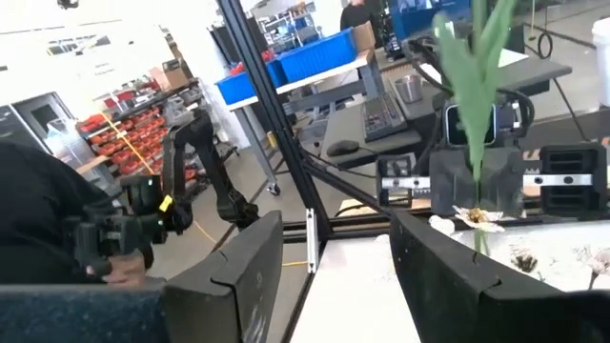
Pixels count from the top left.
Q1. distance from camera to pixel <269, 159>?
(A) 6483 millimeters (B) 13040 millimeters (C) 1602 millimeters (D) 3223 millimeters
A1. D

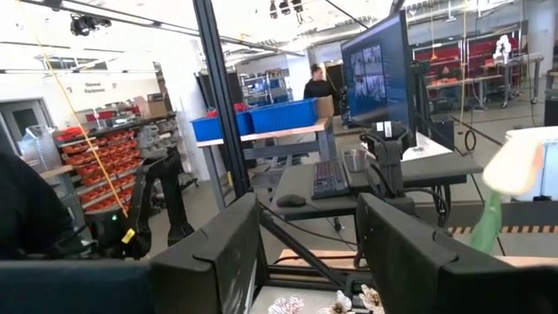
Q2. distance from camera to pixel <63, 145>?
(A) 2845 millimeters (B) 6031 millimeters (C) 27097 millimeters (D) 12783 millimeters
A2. A

